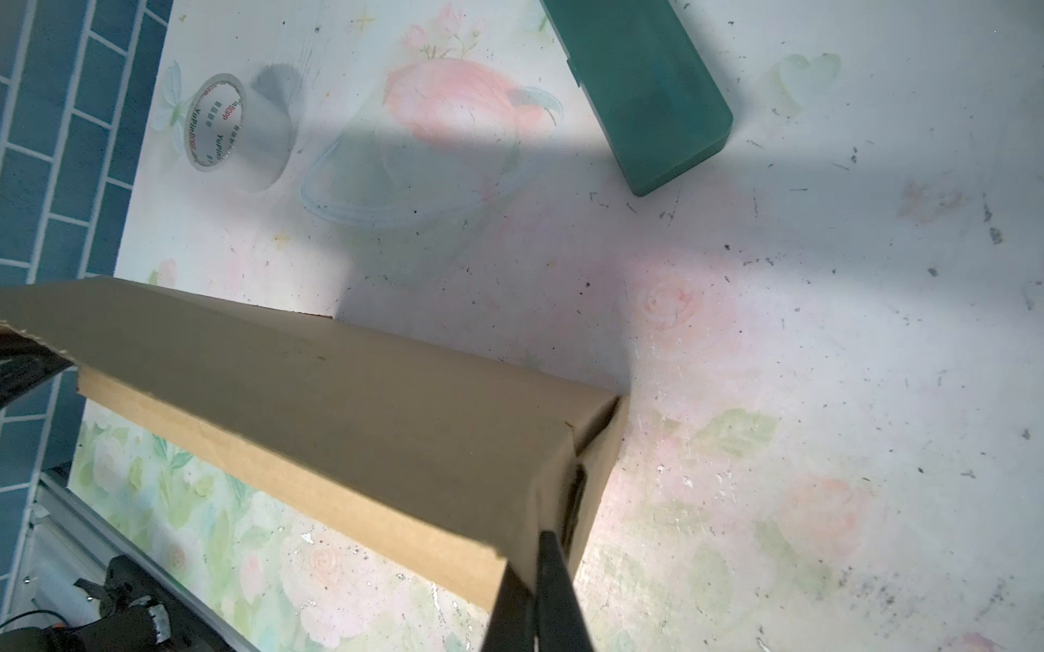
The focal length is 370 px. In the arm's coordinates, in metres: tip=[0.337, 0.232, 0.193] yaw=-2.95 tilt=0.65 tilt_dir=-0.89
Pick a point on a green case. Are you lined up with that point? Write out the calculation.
Green case: pixel (636, 64)
Where the gripper would land if lowered vertically: (613, 441)
Gap right in the image ~ 0.026 m
Gap up in the image ~ 0.241 m
Image right, in the arm's axes = (cos(yaw), sin(yaw)) = (cos(-2.95), sin(-2.95)) = (-0.982, -0.190)
Image up, in the arm's axes = (-sin(yaw), cos(yaw)) = (0.190, -0.982)
Move = gap right * image right + gap up * image up = 0.026 * (-0.982, -0.190) + 0.241 * (0.190, -0.982) = (0.020, -0.242) m
Goal = tip + move = (0.337, 0.232) + (0.020, -0.242) = (0.357, -0.010) m
Length of the move = sqrt(0.020**2 + (-0.242)**2) = 0.243 m
Lined up (within 0.02 m)? 0.243 >= 0.02, so no
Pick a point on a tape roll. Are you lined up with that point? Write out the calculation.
Tape roll: pixel (252, 118)
Where the gripper would land if lowered vertically: (613, 441)
Gap right in the image ~ -0.325 m
Gap up in the image ~ 0.276 m
Image right, in the arm's axes = (cos(yaw), sin(yaw)) = (cos(-2.95), sin(-2.95)) = (-0.982, -0.190)
Image up, in the arm's axes = (-sin(yaw), cos(yaw)) = (0.190, -0.982)
Move = gap right * image right + gap up * image up = -0.325 * (-0.982, -0.190) + 0.276 * (0.190, -0.982) = (0.372, -0.209) m
Goal = tip + move = (0.337, 0.232) + (0.372, -0.209) = (0.709, 0.023) m
Length of the move = sqrt(0.372**2 + (-0.209)**2) = 0.427 m
Lined up (within 0.02 m)? 0.427 >= 0.02, so no
